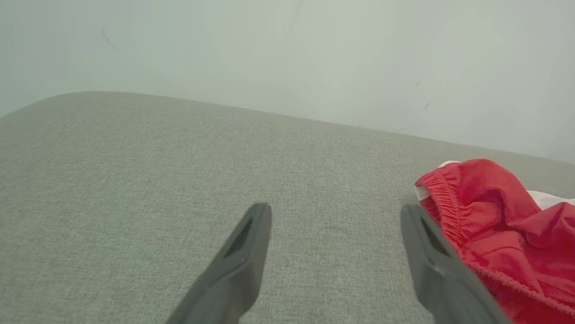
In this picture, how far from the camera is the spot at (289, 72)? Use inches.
About 23.3 in.

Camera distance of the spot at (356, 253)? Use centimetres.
About 22.2 cm.

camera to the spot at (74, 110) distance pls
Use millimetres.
About 392 mm.

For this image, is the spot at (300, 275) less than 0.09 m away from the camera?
No.

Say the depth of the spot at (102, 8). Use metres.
About 0.563 m.

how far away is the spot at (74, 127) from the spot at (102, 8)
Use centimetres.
About 31.5 cm.

